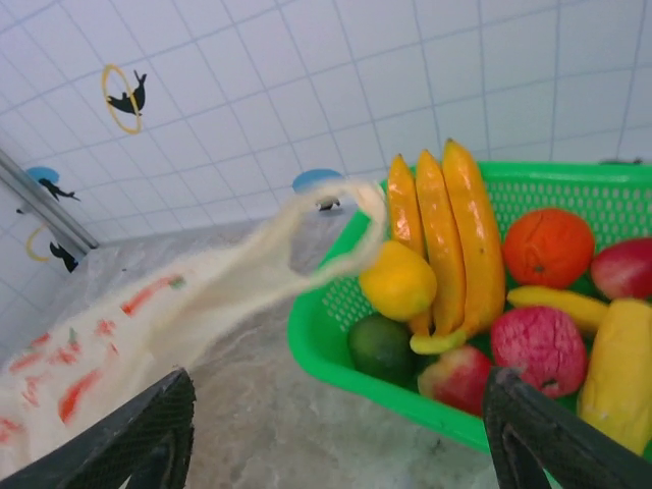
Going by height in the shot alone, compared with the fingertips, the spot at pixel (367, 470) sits lower.
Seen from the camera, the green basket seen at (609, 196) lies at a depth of 34.3 centimeters.
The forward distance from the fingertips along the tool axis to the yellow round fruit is 22.3 centimeters.
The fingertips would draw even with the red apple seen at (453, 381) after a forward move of 15.9 centimeters.
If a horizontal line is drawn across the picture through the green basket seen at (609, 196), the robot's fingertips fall below it.
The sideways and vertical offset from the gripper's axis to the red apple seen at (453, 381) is 9.1 centimeters to the right and 15.4 centimeters down.
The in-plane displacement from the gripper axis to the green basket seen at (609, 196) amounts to 23.8 centimeters to the right and 3.9 centimeters down.
